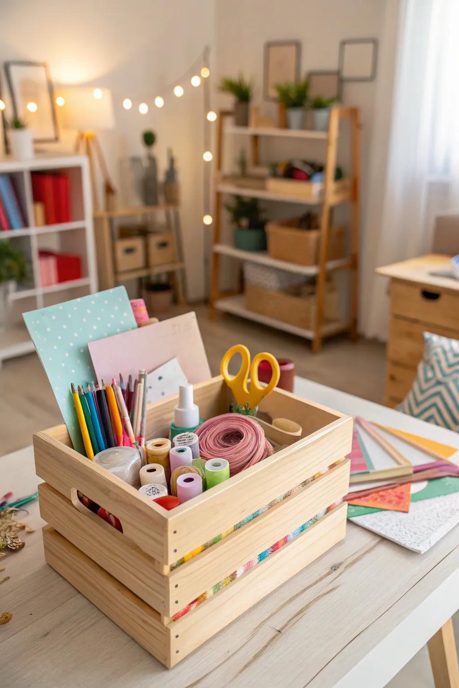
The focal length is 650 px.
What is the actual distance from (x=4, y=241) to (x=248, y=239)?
139 centimetres

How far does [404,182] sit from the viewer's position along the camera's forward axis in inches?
135

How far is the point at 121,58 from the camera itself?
387 cm

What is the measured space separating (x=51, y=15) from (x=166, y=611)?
11.6 ft

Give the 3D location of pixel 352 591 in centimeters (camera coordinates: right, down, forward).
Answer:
(17, 35, 93)

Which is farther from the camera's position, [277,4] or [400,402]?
[277,4]

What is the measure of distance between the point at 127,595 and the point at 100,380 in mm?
349

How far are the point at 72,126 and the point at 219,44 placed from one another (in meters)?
1.35

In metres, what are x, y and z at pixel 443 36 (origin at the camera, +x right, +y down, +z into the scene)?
(1.02, -1.46, 3.10)

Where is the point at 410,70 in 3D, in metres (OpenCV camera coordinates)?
(0.90, -1.37, 3.27)

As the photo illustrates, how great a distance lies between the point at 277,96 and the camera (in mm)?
3971

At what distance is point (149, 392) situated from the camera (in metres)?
1.16

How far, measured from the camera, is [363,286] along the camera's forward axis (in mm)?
3869

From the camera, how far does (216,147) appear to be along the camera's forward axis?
4.05 metres

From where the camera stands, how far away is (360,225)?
379 centimetres

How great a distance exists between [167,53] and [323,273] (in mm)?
1760

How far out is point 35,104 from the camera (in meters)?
3.55

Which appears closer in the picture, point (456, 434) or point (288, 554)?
point (288, 554)

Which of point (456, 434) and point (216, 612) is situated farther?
point (456, 434)

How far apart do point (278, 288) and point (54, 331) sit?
291 cm

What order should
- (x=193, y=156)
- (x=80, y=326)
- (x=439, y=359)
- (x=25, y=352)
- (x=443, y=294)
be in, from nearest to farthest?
(x=80, y=326)
(x=439, y=359)
(x=443, y=294)
(x=25, y=352)
(x=193, y=156)

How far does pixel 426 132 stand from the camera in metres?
3.28

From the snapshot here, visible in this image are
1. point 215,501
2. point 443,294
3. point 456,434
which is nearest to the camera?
point 215,501
